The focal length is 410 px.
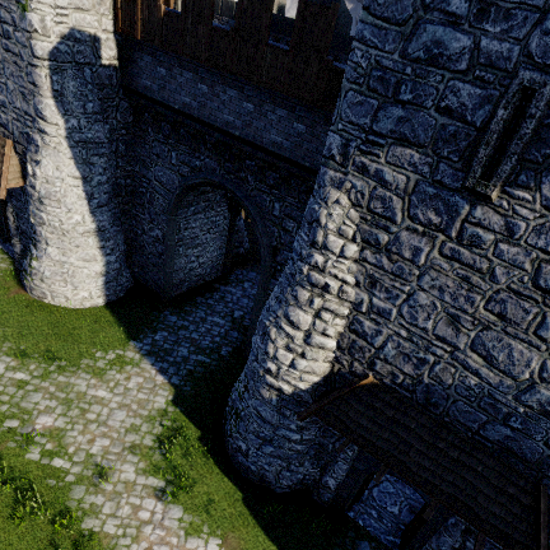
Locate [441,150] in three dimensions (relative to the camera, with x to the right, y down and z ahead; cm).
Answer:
(297, -217, 738)

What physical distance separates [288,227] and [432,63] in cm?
744

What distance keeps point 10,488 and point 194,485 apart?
4.84m

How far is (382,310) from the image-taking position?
355 inches

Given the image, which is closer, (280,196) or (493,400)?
(493,400)

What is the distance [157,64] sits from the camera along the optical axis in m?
14.5

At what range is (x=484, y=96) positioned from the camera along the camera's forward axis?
676 centimetres

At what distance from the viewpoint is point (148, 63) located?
48.4 feet

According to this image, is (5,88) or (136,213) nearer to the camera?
(5,88)

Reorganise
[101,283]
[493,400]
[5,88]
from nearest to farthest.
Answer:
[493,400] < [5,88] < [101,283]

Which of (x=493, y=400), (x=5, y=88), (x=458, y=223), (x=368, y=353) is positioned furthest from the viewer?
(x=5, y=88)

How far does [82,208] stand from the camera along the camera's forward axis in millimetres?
16024

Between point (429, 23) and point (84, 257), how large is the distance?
14592 mm

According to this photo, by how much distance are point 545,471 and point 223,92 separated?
1318cm

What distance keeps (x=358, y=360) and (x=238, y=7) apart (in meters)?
9.88

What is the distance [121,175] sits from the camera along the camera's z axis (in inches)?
688

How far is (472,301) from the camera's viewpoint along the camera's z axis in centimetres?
776

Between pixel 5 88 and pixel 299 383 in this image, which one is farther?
pixel 5 88

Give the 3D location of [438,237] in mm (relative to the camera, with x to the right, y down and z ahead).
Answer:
(3171, -691, 7820)

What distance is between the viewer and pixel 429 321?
8.41 m

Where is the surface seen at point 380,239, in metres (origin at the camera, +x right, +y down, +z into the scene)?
(2.22, -0.69, 8.56)

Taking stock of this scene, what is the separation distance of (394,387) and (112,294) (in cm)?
1356

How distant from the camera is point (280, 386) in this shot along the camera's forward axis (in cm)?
1077
